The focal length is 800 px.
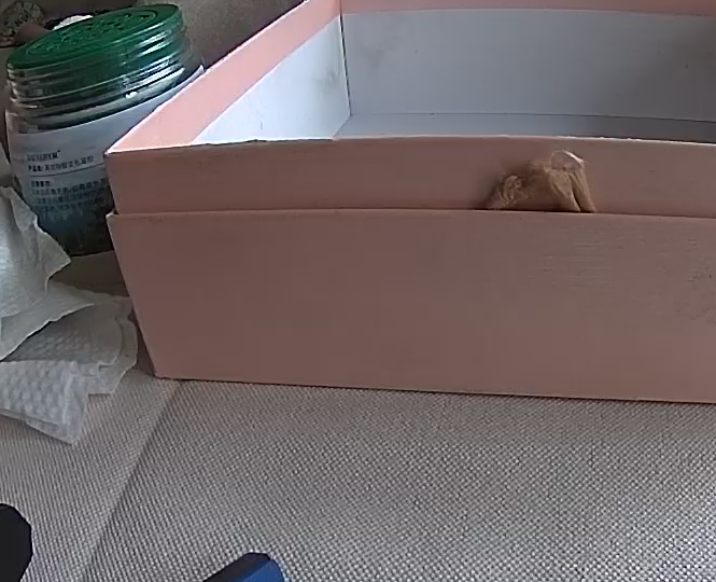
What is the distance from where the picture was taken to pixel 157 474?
190 mm

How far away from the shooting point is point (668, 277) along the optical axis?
0.545 ft

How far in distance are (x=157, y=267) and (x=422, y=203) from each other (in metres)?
0.071

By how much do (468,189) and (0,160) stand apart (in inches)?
13.26

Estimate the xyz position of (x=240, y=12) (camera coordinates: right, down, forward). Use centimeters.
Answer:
(-6.8, -14.8, 41.3)

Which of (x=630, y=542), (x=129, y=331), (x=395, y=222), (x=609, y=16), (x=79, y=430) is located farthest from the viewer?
(x=609, y=16)

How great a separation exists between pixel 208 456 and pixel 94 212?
10.2cm

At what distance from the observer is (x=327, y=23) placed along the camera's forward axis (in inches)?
12.98

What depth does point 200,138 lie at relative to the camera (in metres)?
0.235

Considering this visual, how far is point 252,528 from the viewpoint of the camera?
17.2 centimetres

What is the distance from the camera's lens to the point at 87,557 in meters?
0.171

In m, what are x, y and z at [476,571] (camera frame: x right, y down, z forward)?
(0.022, 0.056, 0.153)

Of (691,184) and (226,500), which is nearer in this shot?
(691,184)

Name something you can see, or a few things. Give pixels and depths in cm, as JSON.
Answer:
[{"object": "open pink box", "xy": [525, 303], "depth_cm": 17.9}]

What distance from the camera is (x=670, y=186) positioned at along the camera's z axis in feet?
0.516

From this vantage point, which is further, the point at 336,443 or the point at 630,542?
the point at 336,443

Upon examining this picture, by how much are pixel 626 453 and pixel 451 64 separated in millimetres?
220

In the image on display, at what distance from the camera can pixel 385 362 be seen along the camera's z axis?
0.650 feet
